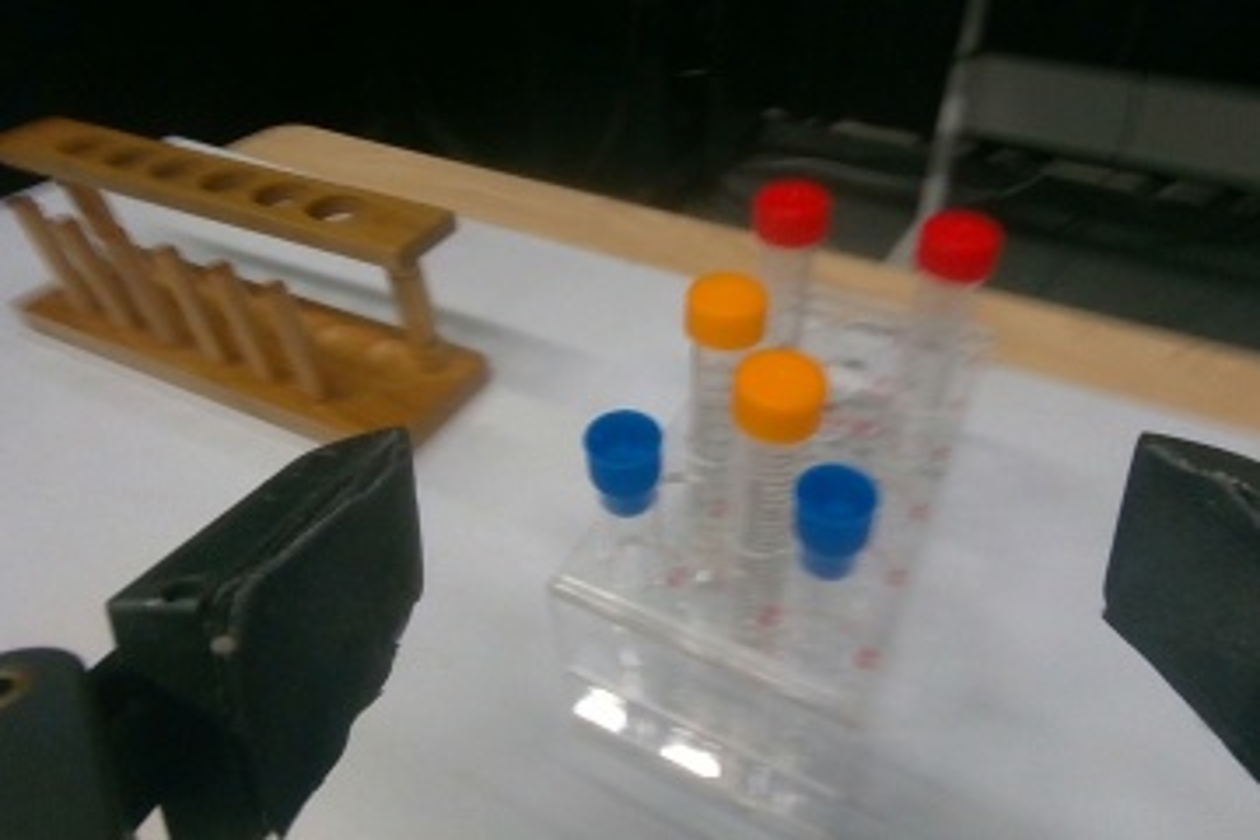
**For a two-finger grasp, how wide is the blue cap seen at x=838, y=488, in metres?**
0.014 metres

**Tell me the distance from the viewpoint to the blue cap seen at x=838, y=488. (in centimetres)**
14.7 centimetres

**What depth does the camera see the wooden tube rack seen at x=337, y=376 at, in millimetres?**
334 millimetres

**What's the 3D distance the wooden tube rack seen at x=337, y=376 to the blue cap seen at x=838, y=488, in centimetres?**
26.3 centimetres

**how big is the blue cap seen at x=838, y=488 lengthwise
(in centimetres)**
2.3 centimetres

